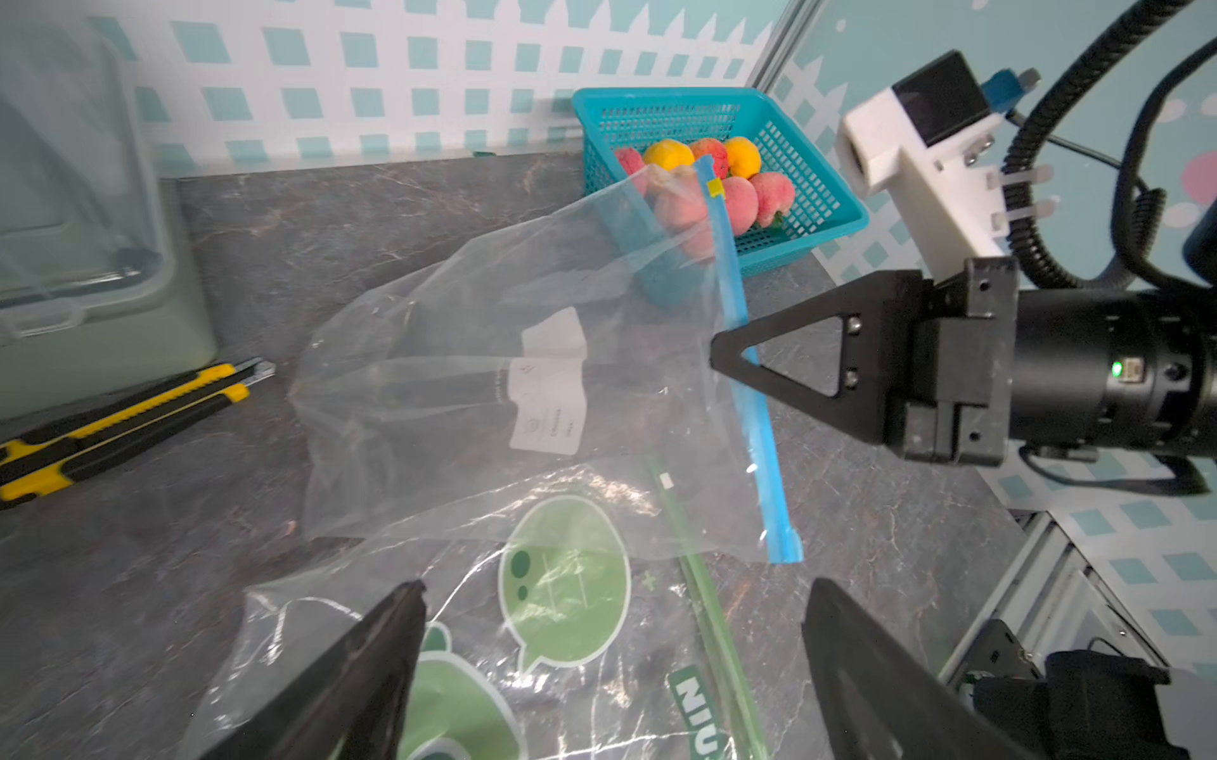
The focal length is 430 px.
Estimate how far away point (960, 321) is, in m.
0.141
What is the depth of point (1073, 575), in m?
0.534
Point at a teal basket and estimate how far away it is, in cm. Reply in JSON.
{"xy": [627, 117], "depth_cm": 53.4}
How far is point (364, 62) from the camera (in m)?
0.430
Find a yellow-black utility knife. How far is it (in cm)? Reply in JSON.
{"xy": [108, 439], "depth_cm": 27.7}
